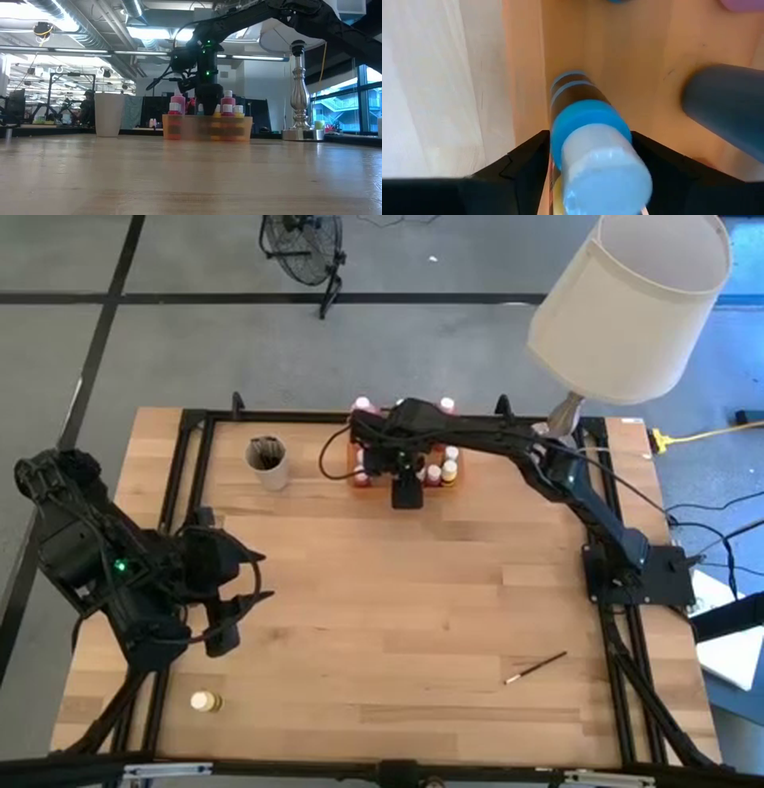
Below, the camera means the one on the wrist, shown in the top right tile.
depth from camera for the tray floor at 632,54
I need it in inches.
approx. 5.7 inches
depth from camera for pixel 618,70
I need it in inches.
approx. 5.9 inches
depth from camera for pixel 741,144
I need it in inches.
approx. 4.7 inches
